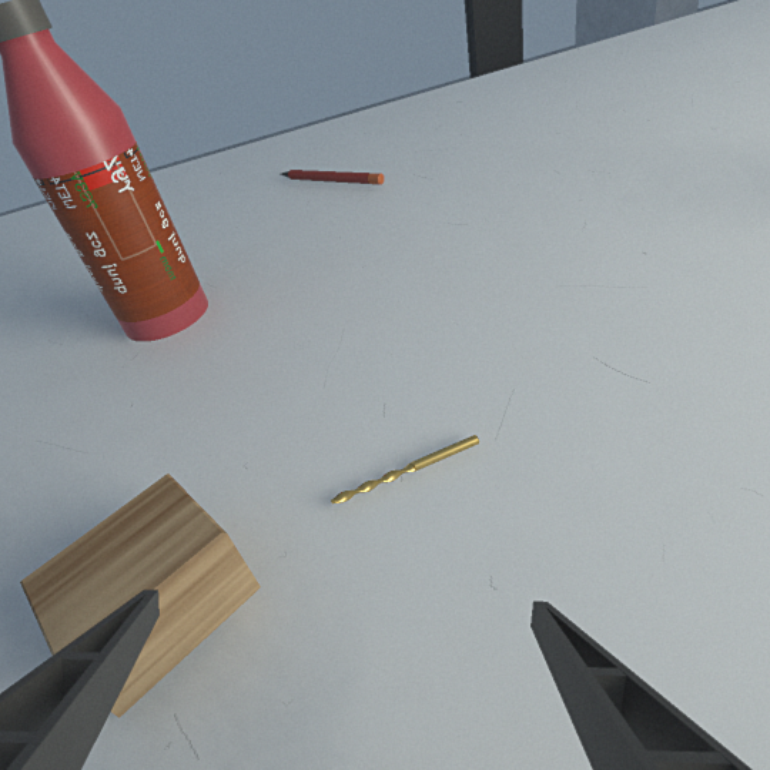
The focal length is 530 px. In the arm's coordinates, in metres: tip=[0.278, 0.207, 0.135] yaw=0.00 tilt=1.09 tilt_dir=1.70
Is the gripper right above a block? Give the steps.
Block: at (136, 561)
Spot straight below the gripper: (393, 712)
Error right in the picture ≈ -0.072 m
Error up in the picture ≈ 0.034 m
Picture right, in the arm's axes = (cos(yaw), sin(yaw)) = (cos(0.00), sin(0.00)) = (1.000, 0.000)
Picture up, in the arm's axes = (-sin(yaw), cos(yaw)) = (0.000, 1.000)
Move = error right × picture right + error up × picture up = -0.072 × (1.000, 0.000) + 0.034 × (0.000, 1.000) = (-0.072, 0.034) m
Target = tip + move = (0.278, 0.207) + (-0.072, 0.034) = (0.206, 0.241) m
Distance to move = √((-0.072)² + 0.034²) = 0.080 m
Lined up (within 0.02 m)? 0.080 ≥ 0.02, so no
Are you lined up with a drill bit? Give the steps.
Drill bit: at (409, 468)
Spot straight below the gripper: (393, 712)
Error right in the picture ≈ 0.010 m
Error up in the picture ≈ 0.084 m
Picture right, in the arm's axes = (cos(yaw), sin(yaw)) = (cos(0.00), sin(0.00)) = (1.000, 0.000)
Picture up, in the arm's axes = (-sin(yaw), cos(yaw)) = (0.000, 1.000)
Move = error right × picture right + error up × picture up = 0.010 × (1.000, 0.000) + 0.084 × (0.000, 1.000) = (0.010, 0.084) m
Target = tip + move = (0.278, 0.207) + (0.010, 0.084) = (0.288, 0.291) m
Distance to move = √(0.010² + 0.084²) = 0.085 m
Lined up (within 0.02 m)? 0.085 ≥ 0.02, so no
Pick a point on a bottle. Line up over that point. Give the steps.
Bottle: at (93, 176)
Spot straight below the gripper: (393, 712)
Error right in the picture ≈ -0.131 m
Error up in the picture ≈ 0.222 m
Picture right, in the arm's axes = (cos(yaw), sin(yaw)) = (cos(0.00), sin(0.00)) = (1.000, 0.000)
Picture up, in the arm's axes = (-sin(yaw), cos(yaw)) = (0.000, 1.000)
Move = error right × picture right + error up × picture up = -0.131 × (1.000, 0.000) + 0.222 × (0.000, 1.000) = (-0.131, 0.222) m
Target = tip + move = (0.278, 0.207) + (-0.131, 0.222) = (0.147, 0.429) m
Distance to move = √((-0.131)² + 0.222²) = 0.258 m
Lined up before moving (within 0.02 m)? 0.258 ≥ 0.02, so no
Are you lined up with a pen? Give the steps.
Pen: at (335, 176)
Spot straight below the gripper: (393, 712)
Error right in the picture ≈ -0.035 m
Error up in the picture ≈ 0.437 m
Picture right, in the arm's axes = (cos(yaw), sin(yaw)) = (cos(0.00), sin(0.00)) = (1.000, 0.000)
Picture up, in the arm's axes = (-sin(yaw), cos(yaw)) = (0.000, 1.000)
Move = error right × picture right + error up × picture up = -0.035 × (1.000, 0.000) + 0.437 × (0.000, 1.000) = (-0.035, 0.437) m
Target = tip + move = (0.278, 0.207) + (-0.035, 0.437) = (0.243, 0.644) m
Distance to move = √((-0.035)² + 0.437²) = 0.438 m
Lined up (within 0.02 m)? 0.438 ≥ 0.02, so no
